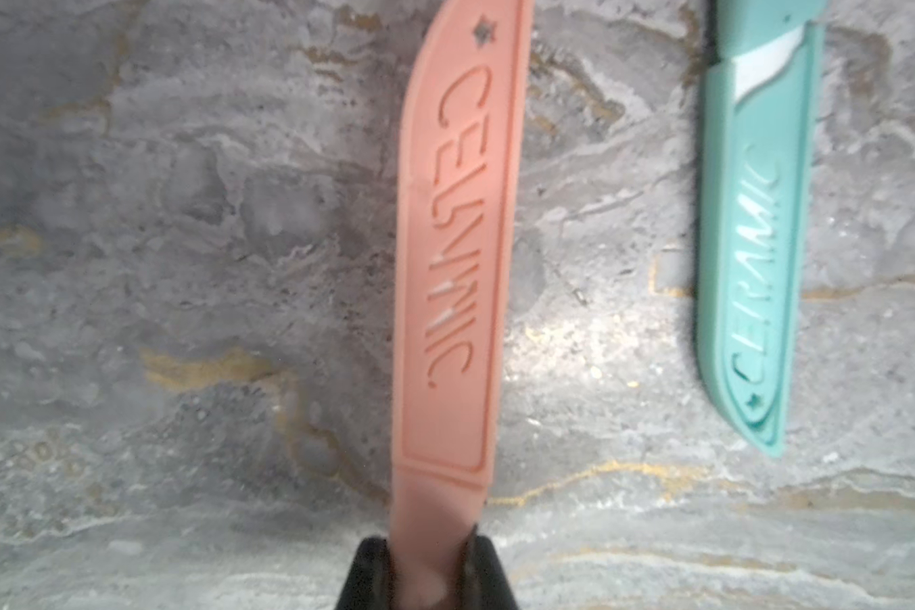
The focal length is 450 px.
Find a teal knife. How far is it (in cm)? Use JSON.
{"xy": [761, 83], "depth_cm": 8.5}
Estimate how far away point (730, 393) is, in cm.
10.4
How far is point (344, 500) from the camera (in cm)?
11.0
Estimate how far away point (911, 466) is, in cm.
11.9
